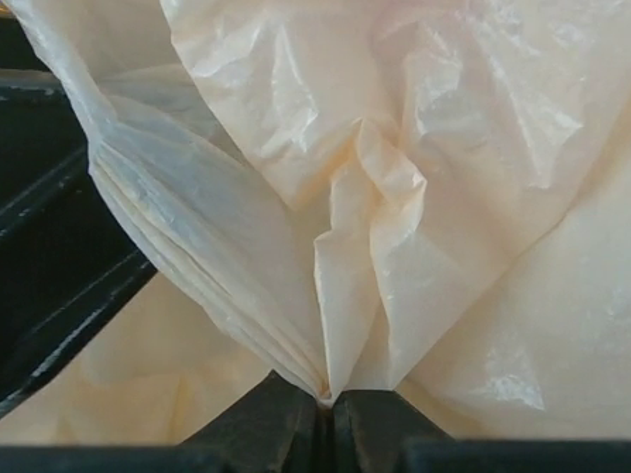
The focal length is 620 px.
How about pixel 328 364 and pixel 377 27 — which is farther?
pixel 377 27

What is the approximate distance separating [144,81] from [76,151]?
0.020 m

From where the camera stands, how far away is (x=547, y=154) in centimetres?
13.0

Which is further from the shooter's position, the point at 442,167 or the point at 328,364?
the point at 442,167

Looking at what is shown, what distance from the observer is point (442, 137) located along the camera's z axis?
130mm

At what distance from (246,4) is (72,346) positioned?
7.3 cm

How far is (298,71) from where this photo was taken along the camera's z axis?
121 millimetres

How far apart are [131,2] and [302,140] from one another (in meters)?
0.046

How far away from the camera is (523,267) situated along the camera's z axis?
0.139 m

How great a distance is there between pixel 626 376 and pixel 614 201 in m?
0.037

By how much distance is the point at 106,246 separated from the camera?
0.396ft

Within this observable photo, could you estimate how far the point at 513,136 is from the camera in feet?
0.428

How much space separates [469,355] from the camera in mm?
142

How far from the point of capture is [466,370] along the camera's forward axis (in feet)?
0.463

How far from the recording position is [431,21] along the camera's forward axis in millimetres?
133

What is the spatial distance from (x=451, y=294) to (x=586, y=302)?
0.105ft

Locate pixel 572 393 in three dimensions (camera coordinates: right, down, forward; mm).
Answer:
(57, 35, 131)

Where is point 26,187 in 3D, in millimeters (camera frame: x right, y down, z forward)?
(-52, -9, 113)

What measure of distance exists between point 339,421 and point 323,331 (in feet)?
0.081

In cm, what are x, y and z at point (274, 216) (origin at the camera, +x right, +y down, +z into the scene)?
(-0.8, -0.4, 12.2)
